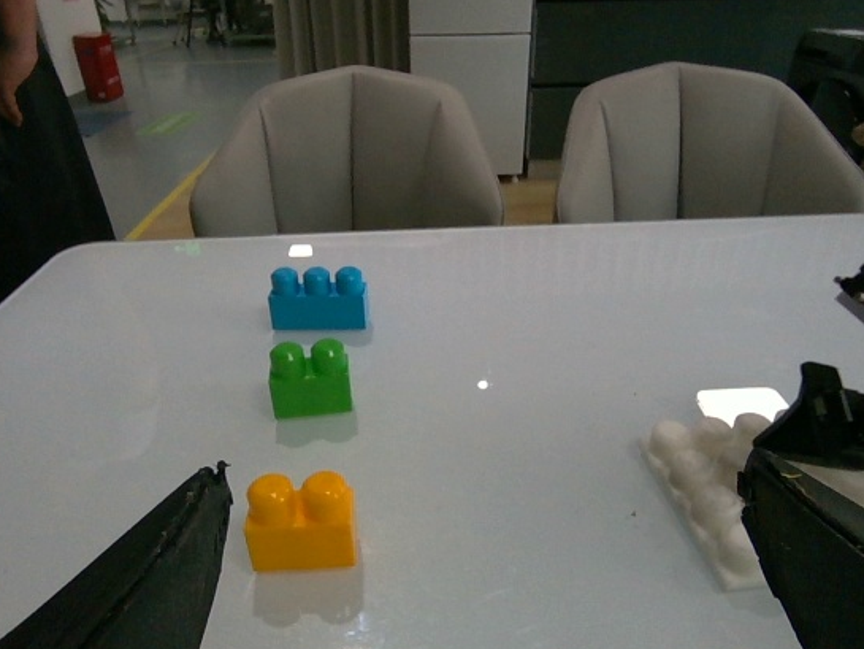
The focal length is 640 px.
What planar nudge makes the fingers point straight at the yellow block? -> Left: 7.3 cm, then down: 21.4 cm
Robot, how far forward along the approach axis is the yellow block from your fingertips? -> 18.4 cm
